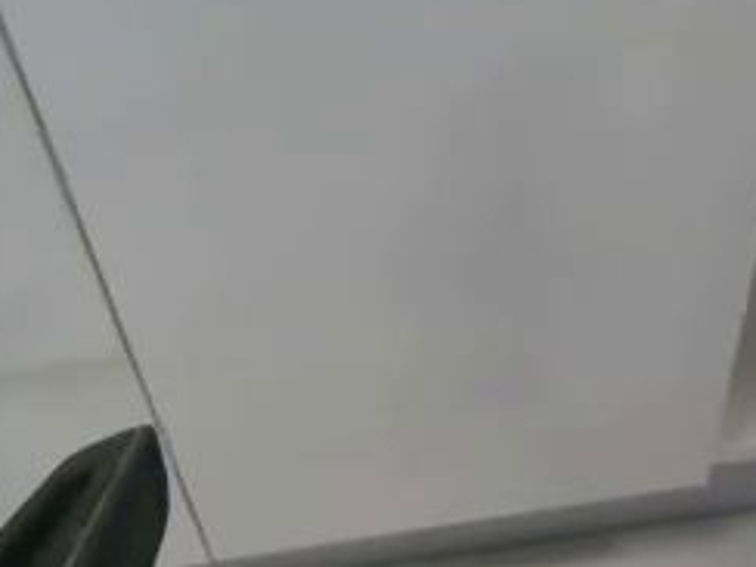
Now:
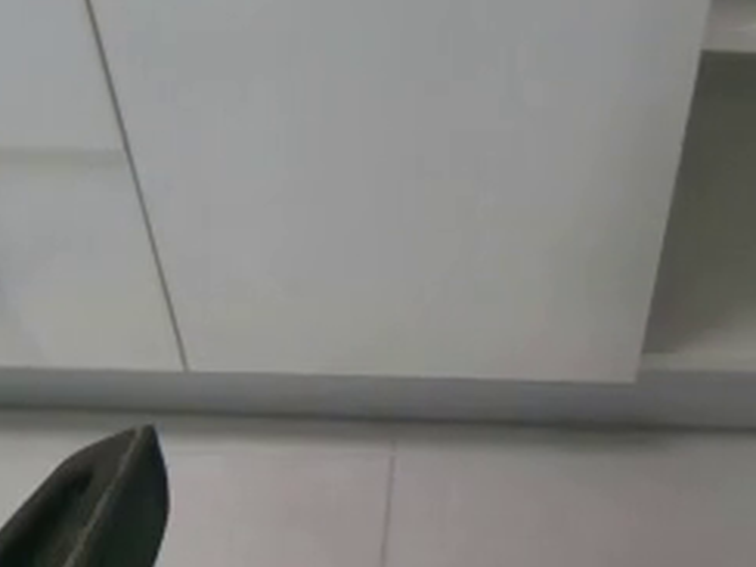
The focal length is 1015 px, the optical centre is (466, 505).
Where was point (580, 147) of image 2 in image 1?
[645, 261]
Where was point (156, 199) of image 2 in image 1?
[167, 397]
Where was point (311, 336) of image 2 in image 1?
[352, 502]
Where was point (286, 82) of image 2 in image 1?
[313, 249]
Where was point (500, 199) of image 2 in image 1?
[558, 329]
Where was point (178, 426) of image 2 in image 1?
out of view
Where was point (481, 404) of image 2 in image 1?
[529, 524]
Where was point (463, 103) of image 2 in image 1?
[515, 239]
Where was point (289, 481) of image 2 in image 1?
out of view
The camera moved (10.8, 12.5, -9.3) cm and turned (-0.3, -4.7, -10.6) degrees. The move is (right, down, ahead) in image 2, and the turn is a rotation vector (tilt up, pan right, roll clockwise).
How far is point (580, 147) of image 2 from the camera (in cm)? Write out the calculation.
In image 1: (645, 261)
Lens distortion: small
Corrected for the turn = (645, 261) rotated by (0.3, 4.7, 10.6) degrees = (776, 296)
Parallax in x = 776 - 580 = 196 px
Pixels from centre = 776 - 466 = 310 px
Depth = (focal length × move right - pixels from centre × move ahead) / parallax = (1015 × 10.8 - 310 × (-9.3)) / 196 = (10962 - (-2883)) / 196 = 13845 / 196 = 70.6 cm
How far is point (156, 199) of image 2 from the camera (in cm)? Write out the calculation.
In image 1: (167, 397)
Lens distortion: small
Corrected for the turn = (167, 397) rotated by (0.3, 4.7, 10.6) degrees = (280, 349)
Parallax in y = 349 - 199 = 150 px
Pixels from centre = 349 - 505 = -156 px
Depth = (focal length × move down - pixels from centre × move ahead) / parallax = (1015 × 12.5 - (-156) × (-9.3)) / 150 = (12687.5 - 1450.8) / 150 = 11236.7 / 150 = 74.9 cm
